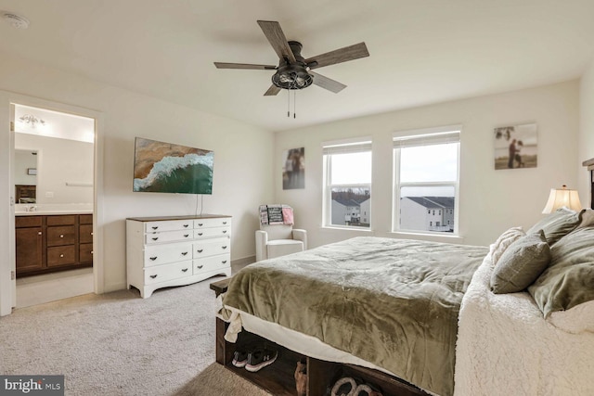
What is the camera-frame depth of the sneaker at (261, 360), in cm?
183.4
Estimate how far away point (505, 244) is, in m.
1.687
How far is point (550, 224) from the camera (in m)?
1.555
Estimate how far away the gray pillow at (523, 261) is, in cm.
115.0
